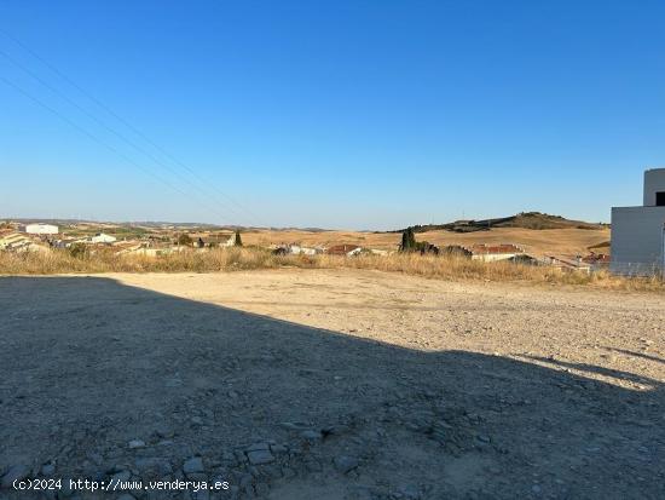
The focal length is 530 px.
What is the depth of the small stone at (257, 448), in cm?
343.8
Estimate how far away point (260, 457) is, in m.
3.30
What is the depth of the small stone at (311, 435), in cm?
367.6
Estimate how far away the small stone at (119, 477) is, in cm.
298.4
